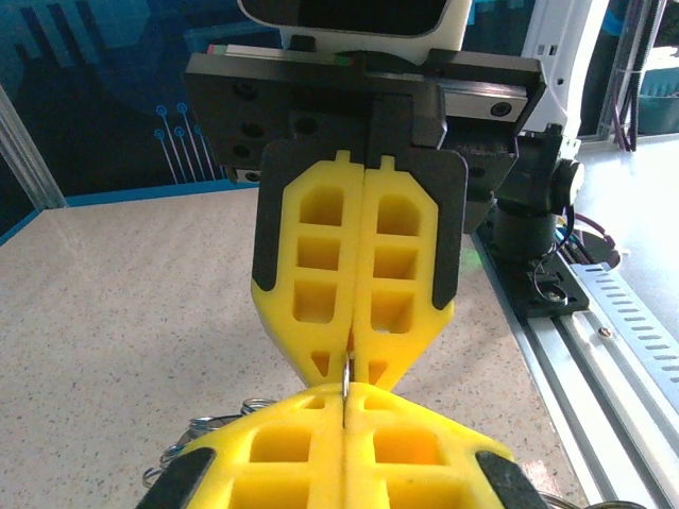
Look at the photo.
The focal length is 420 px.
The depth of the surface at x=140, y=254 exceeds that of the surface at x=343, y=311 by 18.6 inches.
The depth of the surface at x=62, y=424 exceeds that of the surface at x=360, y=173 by 10.0 inches.
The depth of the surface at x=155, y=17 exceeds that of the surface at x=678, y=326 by 9.9 inches.
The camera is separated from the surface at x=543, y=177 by 14.3 inches.
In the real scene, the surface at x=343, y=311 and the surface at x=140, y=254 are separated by 21.5 inches, point to point.
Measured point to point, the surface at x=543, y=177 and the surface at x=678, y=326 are 7.1 inches apart.
